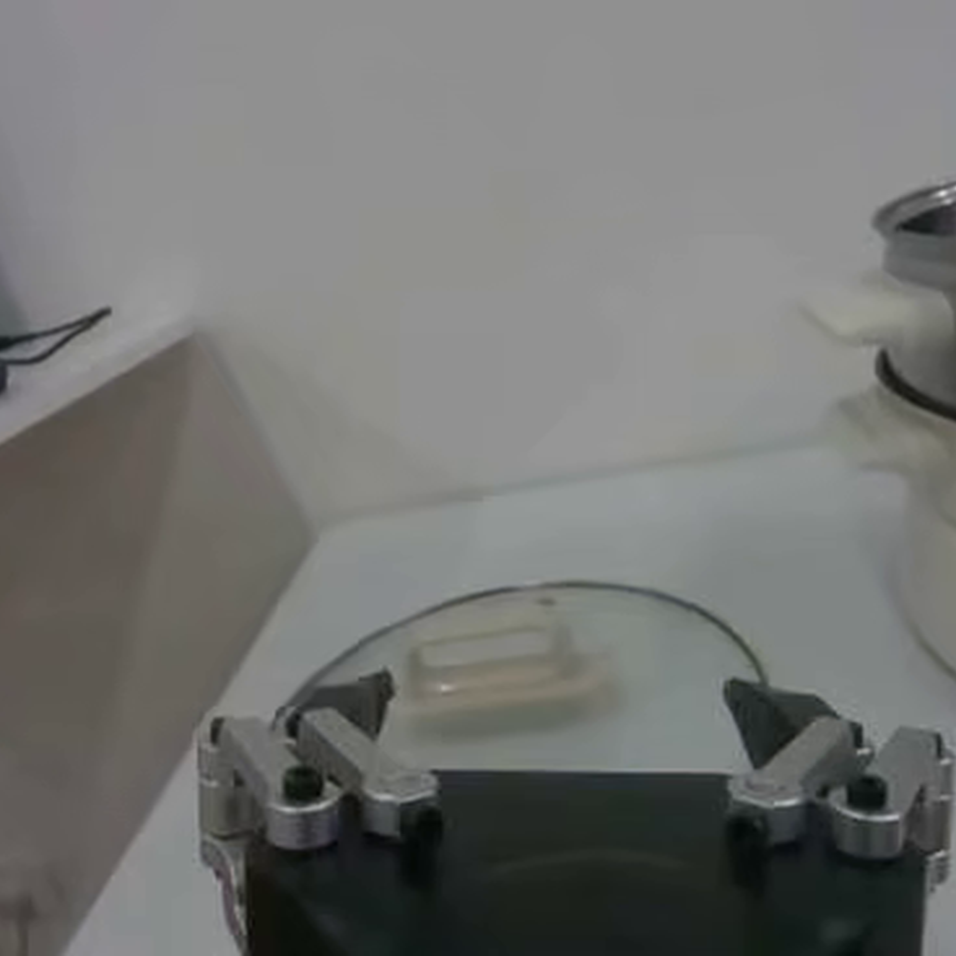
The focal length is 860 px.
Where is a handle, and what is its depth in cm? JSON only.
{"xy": [879, 313], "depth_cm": 35.2}
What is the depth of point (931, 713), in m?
0.411
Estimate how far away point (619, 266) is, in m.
0.688
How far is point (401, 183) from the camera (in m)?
0.676
